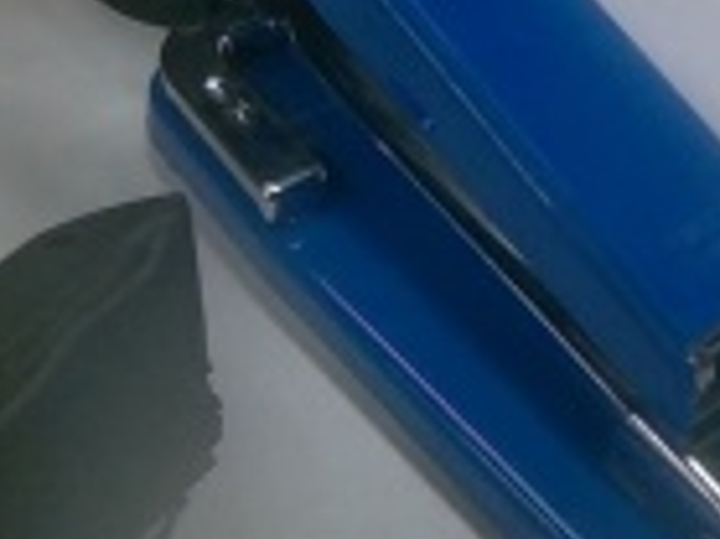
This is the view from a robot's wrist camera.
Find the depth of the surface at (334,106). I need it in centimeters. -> The depth is 17.1 centimeters.
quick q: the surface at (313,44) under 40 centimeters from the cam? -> Yes.
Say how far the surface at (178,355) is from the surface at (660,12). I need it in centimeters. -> Just about 15.6 centimeters.
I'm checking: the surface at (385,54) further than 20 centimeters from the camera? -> No.
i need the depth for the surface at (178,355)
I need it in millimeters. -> The surface at (178,355) sits about 86 millimeters away.
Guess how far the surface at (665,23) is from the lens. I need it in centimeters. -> It's 21.0 centimeters away.
